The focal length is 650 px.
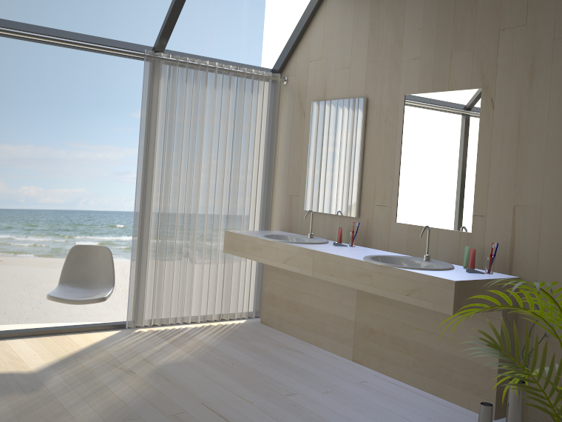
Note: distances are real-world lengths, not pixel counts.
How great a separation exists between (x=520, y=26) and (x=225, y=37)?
1246 centimetres

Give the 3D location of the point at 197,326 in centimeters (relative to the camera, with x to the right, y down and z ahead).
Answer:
(-66, 92, 528)

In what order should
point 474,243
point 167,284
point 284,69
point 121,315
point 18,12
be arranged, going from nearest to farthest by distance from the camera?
1. point 474,243
2. point 167,284
3. point 284,69
4. point 18,12
5. point 121,315

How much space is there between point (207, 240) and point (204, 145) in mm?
763

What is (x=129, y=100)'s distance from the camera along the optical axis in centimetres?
1489

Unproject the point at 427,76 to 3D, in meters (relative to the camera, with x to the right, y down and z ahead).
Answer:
(0.96, -0.87, 4.19)

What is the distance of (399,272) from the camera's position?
11.9 feet

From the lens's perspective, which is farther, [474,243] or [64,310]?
[64,310]

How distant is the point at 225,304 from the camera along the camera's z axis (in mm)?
5459

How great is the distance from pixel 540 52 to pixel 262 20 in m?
12.8

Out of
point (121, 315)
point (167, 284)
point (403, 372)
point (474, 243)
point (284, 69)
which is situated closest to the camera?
point (474, 243)

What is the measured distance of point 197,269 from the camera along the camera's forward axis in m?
5.28

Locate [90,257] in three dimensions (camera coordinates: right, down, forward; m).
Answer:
(-1.31, 0.32, 4.60)

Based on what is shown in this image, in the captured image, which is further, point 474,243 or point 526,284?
point 474,243

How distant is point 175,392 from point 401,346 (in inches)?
55.9

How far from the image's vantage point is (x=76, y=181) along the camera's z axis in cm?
1466

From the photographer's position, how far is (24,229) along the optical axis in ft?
47.1

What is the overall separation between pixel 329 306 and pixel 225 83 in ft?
6.44

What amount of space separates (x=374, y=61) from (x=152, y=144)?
5.80 feet

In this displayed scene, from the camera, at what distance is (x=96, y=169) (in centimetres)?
1478

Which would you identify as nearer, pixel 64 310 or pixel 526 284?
pixel 526 284

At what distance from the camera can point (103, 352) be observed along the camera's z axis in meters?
4.42

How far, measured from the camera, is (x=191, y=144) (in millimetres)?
5154
